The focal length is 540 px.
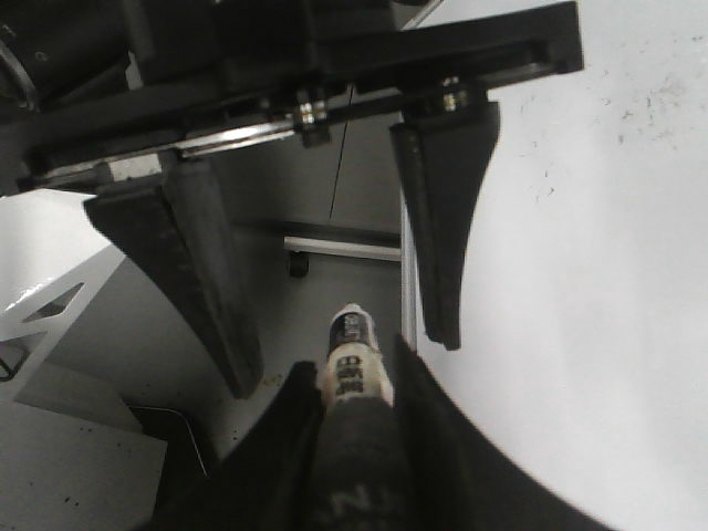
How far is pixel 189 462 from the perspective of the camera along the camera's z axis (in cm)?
98.1

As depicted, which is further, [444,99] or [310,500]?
[444,99]

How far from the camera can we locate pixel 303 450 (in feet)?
0.26

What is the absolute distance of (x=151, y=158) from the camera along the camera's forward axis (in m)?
0.15

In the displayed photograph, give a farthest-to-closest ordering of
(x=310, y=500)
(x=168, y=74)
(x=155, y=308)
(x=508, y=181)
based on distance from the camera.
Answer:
(x=155, y=308)
(x=508, y=181)
(x=168, y=74)
(x=310, y=500)

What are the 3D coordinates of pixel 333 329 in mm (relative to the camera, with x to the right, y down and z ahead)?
(-5, 23, 161)

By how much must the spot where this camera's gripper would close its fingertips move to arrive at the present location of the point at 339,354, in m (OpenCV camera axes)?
(-0.006, -0.008, 0.009)

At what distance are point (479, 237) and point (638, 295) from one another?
15.5 centimetres

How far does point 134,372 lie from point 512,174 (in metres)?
0.93

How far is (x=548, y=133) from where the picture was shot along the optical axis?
460mm

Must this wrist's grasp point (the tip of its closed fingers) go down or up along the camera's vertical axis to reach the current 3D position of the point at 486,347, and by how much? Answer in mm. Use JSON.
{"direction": "down", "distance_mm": 43}

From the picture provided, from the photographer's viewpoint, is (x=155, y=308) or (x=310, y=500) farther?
(x=155, y=308)

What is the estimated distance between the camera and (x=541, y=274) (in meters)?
0.41

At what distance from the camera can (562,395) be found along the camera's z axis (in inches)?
14.26

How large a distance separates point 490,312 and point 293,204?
2.635 ft

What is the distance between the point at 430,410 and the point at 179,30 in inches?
3.62

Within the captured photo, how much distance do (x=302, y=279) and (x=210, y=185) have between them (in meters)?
1.12

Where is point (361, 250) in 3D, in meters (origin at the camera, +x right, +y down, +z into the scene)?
(0.025, -0.005, 1.267)

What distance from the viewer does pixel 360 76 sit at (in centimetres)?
13.5

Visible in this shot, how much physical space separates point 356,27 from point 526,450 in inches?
12.81

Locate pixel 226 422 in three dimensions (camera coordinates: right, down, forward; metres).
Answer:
(-0.250, 0.341, 1.103)

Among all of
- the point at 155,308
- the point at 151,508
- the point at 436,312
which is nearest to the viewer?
the point at 436,312

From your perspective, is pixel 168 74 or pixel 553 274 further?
pixel 553 274

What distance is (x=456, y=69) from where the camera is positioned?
14.9 centimetres

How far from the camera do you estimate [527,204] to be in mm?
449

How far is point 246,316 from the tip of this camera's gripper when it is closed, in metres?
0.07

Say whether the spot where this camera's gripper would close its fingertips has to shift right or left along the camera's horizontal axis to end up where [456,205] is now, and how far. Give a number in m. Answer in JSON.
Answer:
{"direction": "right", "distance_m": 0.028}
